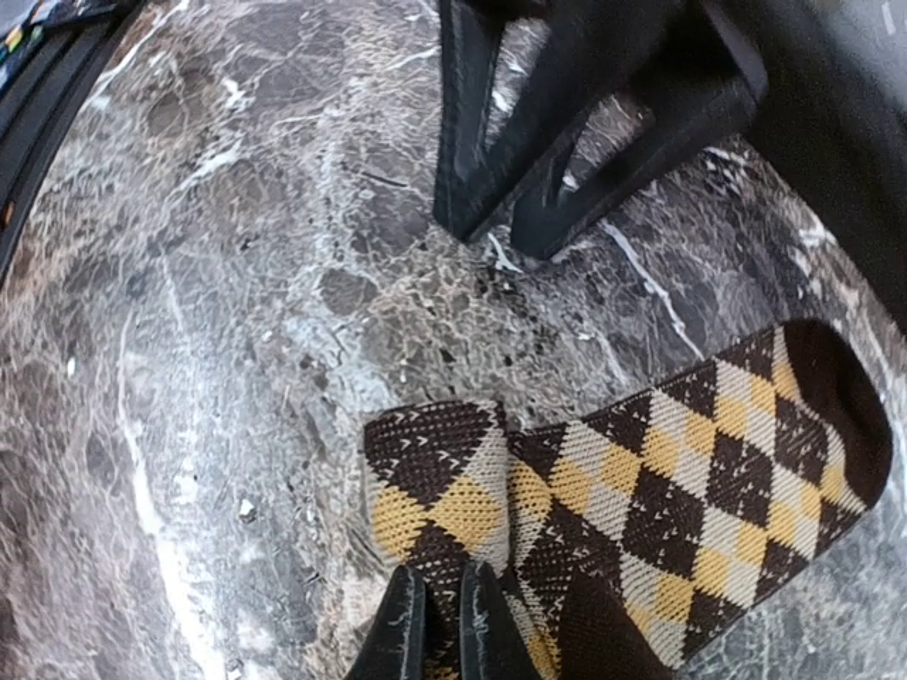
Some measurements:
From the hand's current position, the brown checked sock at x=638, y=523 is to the right.
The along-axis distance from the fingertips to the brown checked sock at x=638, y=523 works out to two centimetres.
